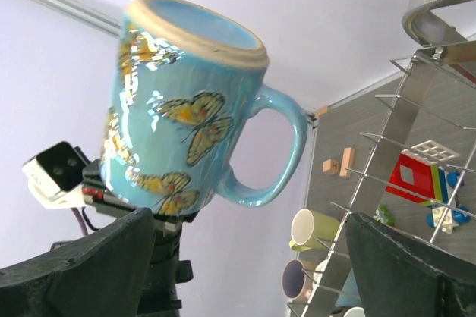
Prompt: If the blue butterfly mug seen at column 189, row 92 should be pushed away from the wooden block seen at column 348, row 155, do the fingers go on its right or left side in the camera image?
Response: Right.

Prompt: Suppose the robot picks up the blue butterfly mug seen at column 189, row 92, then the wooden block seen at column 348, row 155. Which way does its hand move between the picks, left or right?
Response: Right.

